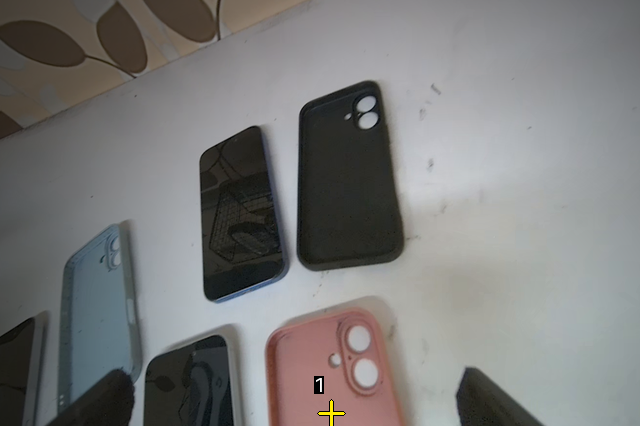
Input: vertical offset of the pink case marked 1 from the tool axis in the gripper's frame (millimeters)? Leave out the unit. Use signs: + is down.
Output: 93
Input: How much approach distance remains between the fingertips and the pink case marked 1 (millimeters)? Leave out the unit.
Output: 52
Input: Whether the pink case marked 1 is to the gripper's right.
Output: yes
